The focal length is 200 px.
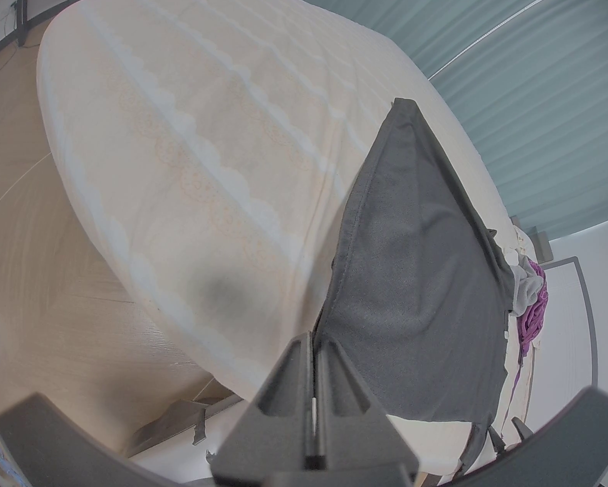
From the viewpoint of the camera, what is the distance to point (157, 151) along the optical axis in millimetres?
99

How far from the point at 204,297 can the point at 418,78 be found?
1022 mm

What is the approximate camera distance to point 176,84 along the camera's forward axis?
110 millimetres

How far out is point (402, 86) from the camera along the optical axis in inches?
15.57

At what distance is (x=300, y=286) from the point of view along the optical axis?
0.415 feet

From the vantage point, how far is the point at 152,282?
0.094 meters

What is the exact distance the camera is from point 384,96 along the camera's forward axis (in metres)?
0.291

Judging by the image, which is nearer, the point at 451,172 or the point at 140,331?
the point at 451,172

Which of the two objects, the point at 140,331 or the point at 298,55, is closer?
the point at 298,55

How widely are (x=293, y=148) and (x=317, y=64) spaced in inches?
7.02

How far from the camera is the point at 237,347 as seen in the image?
0.345 ft

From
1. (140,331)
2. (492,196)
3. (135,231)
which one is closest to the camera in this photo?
(135,231)

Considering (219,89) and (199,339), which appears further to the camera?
(219,89)

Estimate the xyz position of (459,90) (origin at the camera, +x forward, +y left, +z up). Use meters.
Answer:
(0.909, -1.057, 1.049)

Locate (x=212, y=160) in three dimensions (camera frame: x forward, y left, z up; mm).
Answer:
(116, 59, 52)

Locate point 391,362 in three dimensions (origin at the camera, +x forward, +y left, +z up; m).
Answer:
(0.144, -0.072, -0.100)

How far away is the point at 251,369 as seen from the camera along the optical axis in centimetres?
10.7

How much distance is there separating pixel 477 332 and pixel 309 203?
33.4 centimetres

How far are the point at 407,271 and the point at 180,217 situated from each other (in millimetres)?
184

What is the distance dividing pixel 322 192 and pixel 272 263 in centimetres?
6.9

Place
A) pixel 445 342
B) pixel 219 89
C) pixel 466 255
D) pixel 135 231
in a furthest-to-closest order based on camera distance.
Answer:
pixel 466 255 → pixel 445 342 → pixel 219 89 → pixel 135 231

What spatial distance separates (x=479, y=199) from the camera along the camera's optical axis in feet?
1.505

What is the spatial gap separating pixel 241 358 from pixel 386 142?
0.264 meters
